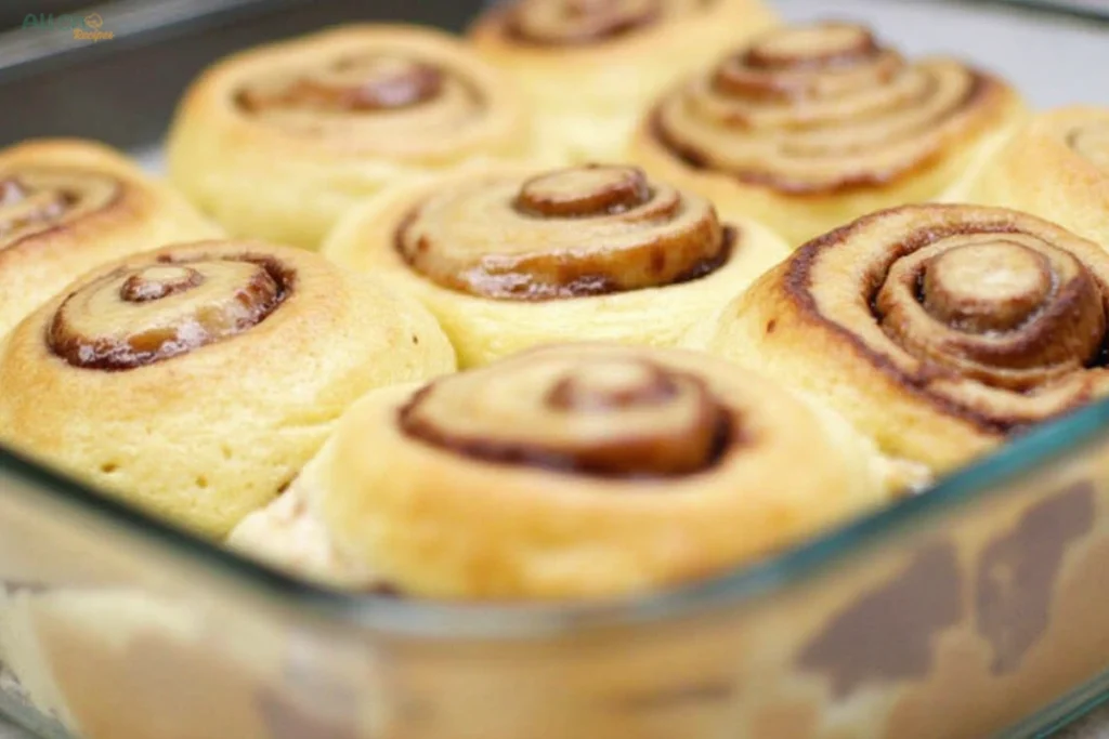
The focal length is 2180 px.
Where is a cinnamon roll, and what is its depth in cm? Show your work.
Location: (572, 477)
Endpoints: (239, 526), (870, 451)
Size in the image = sqrt((870 - 239)**2 + (526 - 451)**2) = 635 px
Physical size ~ 8.7 cm
Distance = focal length * physical size / size in the image = 2180 * 8.7 / 635 = 29.9 cm
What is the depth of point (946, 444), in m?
0.320
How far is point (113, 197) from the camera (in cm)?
41.4
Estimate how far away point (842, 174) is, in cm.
41.0
